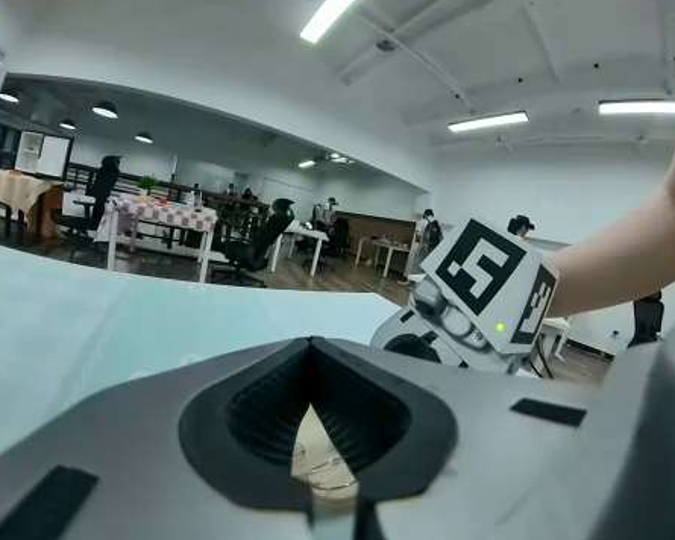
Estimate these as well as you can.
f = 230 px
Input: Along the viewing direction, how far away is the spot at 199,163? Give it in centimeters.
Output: Close to 401 centimeters.
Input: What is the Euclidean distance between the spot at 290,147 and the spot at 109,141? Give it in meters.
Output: Somewhere around 4.14 meters.
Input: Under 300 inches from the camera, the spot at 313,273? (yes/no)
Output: Yes.
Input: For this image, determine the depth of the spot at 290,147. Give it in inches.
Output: 178 inches from the camera.
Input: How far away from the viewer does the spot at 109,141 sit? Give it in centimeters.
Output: Maybe 295 centimeters.
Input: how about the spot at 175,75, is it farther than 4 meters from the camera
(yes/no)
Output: No.
